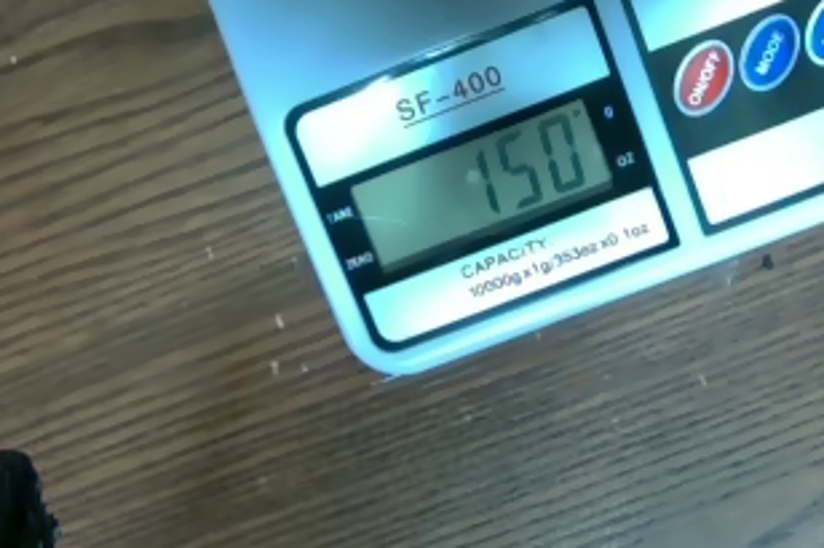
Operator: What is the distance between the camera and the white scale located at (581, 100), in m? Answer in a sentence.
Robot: The range from the camera to the white scale located at (581, 100) is 0.179 metres.
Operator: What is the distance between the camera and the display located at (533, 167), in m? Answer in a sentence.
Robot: The range from the camera to the display located at (533, 167) is 0.181 metres.
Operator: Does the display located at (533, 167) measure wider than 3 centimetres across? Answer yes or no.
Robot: no
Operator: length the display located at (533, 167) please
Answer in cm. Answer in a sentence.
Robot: At its longest, the display located at (533, 167) measures roughly 5.1 centimetres.
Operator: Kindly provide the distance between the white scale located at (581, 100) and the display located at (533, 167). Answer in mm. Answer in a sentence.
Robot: A string stretched from the white scale located at (581, 100) to the display located at (533, 167) would measure 17 millimetres.
